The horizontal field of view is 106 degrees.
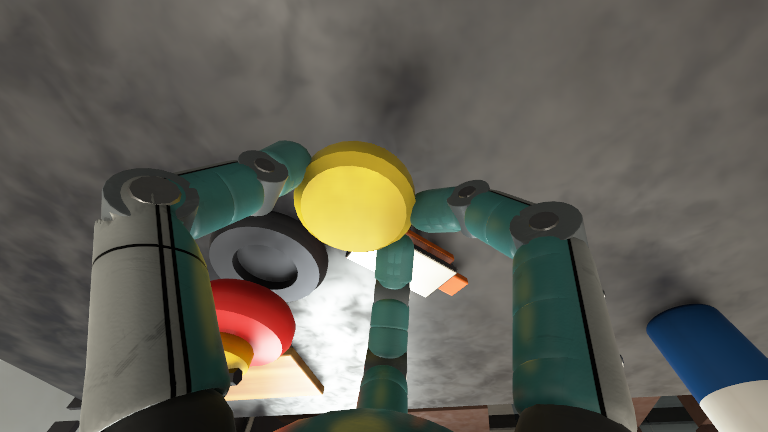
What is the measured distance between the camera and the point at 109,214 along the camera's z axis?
0.06 metres

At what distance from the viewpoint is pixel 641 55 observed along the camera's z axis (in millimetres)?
171

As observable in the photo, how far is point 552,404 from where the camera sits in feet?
0.16

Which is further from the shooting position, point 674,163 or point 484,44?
point 674,163

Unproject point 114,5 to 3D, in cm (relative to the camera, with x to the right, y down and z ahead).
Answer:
(-15.5, -12.1, 16.7)

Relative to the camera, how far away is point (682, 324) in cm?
28.9

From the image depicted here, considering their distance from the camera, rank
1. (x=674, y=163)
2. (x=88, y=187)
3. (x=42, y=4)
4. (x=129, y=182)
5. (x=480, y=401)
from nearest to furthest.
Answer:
(x=129, y=182), (x=42, y=4), (x=674, y=163), (x=88, y=187), (x=480, y=401)

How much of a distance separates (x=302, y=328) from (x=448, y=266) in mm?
211

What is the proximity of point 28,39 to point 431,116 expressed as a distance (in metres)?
0.26

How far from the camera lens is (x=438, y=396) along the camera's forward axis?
0.46m

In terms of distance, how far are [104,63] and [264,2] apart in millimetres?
116

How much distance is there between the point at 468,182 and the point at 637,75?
6.14 inches

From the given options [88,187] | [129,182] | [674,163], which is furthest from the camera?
[88,187]

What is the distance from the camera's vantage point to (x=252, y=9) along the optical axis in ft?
0.54

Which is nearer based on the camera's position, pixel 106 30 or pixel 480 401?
pixel 106 30

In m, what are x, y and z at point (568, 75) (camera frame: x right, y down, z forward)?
(0.114, -0.086, 0.179)

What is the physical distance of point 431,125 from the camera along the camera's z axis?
201 millimetres

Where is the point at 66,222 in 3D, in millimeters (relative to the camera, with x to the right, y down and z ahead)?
(-294, 6, 269)

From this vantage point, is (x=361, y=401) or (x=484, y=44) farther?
(x=484, y=44)

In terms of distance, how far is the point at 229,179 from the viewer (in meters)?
0.08

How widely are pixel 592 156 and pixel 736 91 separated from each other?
3.23 inches

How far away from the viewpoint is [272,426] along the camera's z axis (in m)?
1.18

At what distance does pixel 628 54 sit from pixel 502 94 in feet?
0.23
